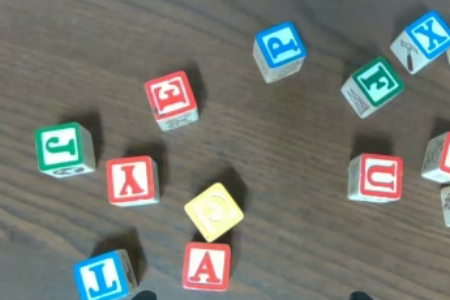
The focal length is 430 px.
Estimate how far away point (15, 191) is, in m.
0.310
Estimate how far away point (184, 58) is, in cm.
33.3
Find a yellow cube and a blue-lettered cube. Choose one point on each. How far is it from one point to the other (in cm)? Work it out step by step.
Yellow cube: at (214, 211), depth ≈ 28.7 cm
Blue-lettered cube: at (425, 39), depth ≈ 31.4 cm
Gap in the image plane ≈ 19.9 cm
Depth gap = 31.4 - 28.7 = 2.7 cm
Distance = √(gap in the image plane² + depth gap²) = √(19.9² + 2.7²) = 20.1 cm
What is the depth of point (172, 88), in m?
0.297
